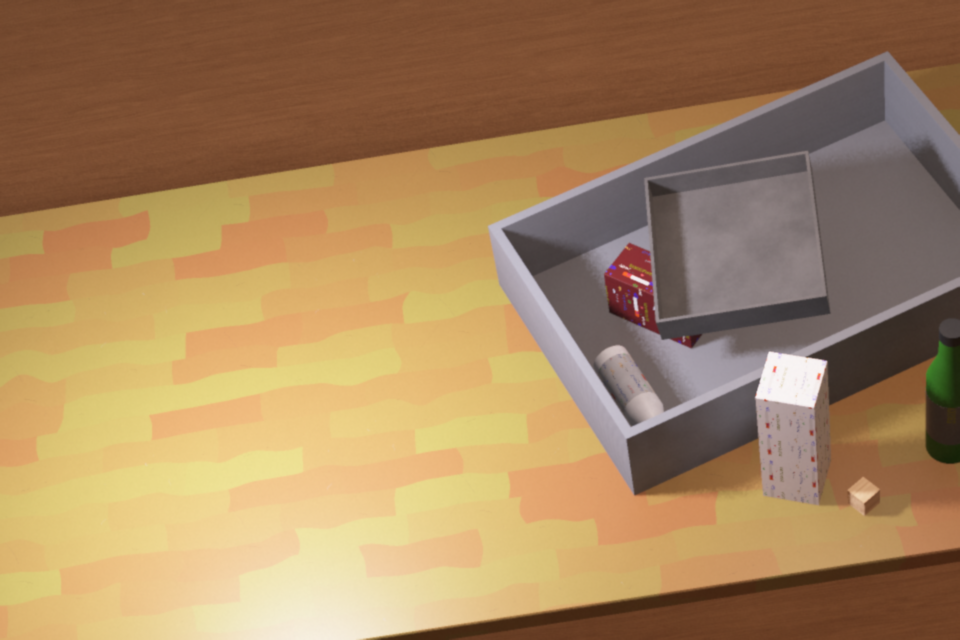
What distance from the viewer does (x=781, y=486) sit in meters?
3.142

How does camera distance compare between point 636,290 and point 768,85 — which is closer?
point 636,290

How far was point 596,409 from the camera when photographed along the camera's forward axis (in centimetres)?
319.2

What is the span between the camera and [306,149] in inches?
186.38

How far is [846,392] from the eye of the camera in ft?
10.629

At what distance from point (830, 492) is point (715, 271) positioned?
32.8cm

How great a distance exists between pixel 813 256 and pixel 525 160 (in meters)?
0.503

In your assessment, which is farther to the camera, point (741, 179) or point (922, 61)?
point (922, 61)

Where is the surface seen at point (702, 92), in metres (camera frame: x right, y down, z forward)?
(0.408, -0.417, 4.695)

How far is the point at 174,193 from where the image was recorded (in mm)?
3626

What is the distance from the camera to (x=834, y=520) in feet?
10.279

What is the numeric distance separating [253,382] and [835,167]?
2.766 feet

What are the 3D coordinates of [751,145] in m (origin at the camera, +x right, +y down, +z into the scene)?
(0.366, -0.235, 3.447)

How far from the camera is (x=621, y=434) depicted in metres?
3.117

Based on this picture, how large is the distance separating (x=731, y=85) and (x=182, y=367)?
161.4 centimetres

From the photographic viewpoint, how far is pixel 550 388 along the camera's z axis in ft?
10.888

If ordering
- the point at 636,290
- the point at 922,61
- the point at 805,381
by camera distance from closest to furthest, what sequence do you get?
the point at 805,381, the point at 636,290, the point at 922,61
